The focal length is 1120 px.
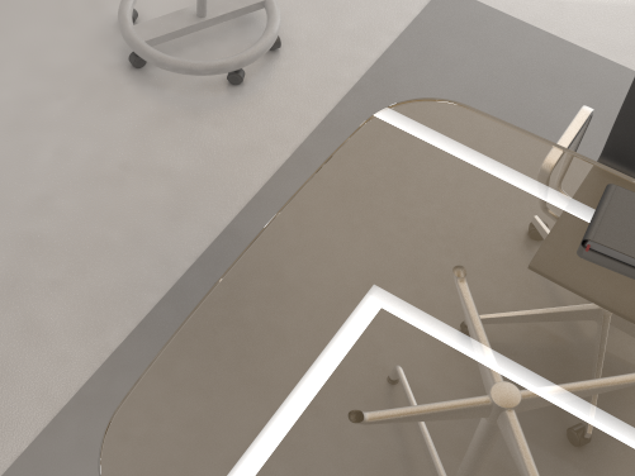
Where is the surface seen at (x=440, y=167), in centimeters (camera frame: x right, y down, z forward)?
(28, -16, 259)

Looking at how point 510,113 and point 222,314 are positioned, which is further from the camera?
point 510,113

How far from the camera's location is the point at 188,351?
87.4 inches

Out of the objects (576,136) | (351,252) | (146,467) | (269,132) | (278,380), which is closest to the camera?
(146,467)

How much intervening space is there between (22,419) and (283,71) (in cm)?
152

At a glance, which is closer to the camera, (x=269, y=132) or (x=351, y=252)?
(x=351, y=252)

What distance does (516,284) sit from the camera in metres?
2.40

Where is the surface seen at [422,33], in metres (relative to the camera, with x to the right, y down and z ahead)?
(0.36, -0.71, 3.96)

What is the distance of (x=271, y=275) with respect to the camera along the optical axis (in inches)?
92.7

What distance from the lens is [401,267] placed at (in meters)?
2.40

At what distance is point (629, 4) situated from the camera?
4.16 m

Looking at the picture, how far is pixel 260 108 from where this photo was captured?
12.0 feet

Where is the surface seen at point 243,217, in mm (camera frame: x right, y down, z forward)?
(-222, -63, 3375)

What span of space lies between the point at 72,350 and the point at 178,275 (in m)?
0.38

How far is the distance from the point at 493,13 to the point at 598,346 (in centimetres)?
201

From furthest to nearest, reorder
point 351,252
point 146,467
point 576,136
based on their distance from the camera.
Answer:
point 576,136 > point 351,252 > point 146,467

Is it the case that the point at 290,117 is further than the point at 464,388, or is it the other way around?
the point at 290,117

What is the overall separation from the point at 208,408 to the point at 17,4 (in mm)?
2237

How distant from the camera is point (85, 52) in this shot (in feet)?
12.3

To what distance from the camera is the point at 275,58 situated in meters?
3.82

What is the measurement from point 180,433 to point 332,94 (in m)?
1.87

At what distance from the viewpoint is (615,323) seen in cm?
236

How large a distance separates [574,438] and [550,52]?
2.07 m
